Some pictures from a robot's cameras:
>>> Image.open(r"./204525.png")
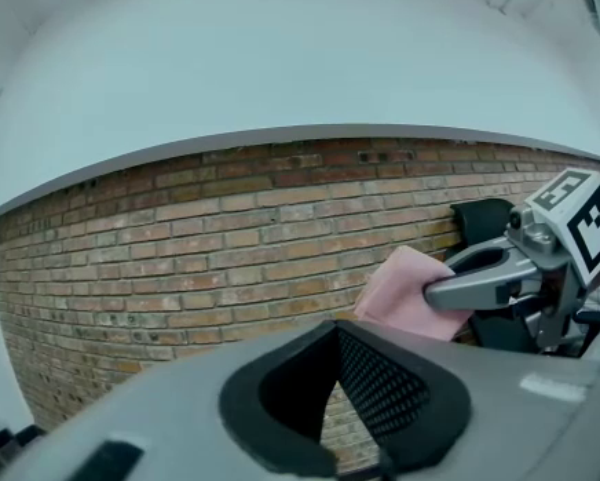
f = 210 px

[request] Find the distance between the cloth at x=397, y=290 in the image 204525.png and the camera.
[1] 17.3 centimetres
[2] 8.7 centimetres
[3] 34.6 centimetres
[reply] [1] 17.3 centimetres
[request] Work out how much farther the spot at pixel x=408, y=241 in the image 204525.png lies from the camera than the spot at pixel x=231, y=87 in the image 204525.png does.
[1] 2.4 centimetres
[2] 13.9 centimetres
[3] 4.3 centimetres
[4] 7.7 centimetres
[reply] [2] 13.9 centimetres
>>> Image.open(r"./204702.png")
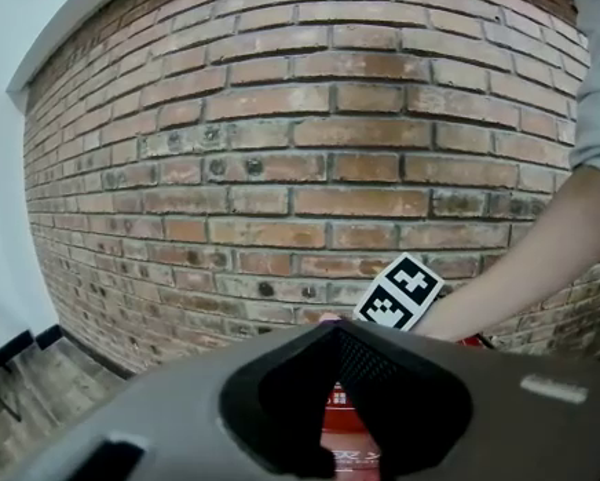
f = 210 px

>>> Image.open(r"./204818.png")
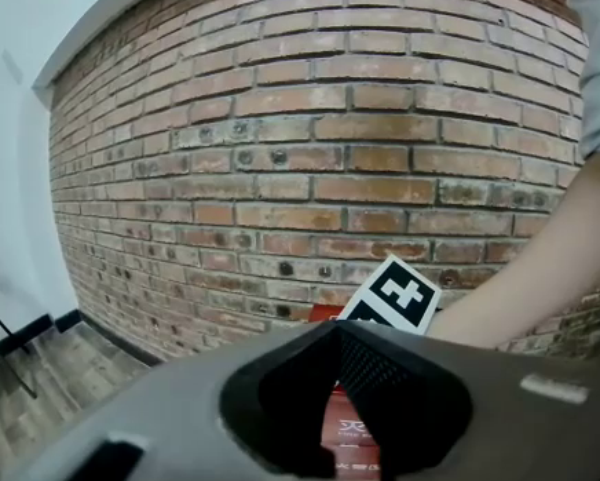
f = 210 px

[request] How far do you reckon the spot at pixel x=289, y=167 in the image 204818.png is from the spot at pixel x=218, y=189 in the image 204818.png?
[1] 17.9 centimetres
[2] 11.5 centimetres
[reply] [1] 17.9 centimetres
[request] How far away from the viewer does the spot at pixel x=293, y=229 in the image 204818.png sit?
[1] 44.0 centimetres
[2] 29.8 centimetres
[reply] [1] 44.0 centimetres
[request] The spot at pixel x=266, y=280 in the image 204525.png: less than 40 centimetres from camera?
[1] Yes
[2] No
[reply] [2] No
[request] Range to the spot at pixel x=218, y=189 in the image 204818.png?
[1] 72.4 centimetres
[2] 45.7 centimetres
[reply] [2] 45.7 centimetres
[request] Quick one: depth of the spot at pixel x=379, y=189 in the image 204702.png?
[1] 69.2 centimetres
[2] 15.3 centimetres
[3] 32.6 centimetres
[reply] [3] 32.6 centimetres
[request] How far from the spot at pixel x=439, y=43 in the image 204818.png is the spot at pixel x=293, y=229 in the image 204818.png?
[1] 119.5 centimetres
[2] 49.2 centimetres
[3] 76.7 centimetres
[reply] [2] 49.2 centimetres
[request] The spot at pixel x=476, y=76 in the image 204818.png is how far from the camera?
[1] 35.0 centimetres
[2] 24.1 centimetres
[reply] [2] 24.1 centimetres
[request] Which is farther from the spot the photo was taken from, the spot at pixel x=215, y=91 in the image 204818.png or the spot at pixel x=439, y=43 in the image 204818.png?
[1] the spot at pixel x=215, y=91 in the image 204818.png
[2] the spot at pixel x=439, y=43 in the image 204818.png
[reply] [1] the spot at pixel x=215, y=91 in the image 204818.png
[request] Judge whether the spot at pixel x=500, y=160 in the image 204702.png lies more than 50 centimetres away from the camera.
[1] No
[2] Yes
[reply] [1] No
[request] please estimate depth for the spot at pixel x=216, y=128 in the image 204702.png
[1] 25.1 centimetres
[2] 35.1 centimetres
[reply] [2] 35.1 centimetres
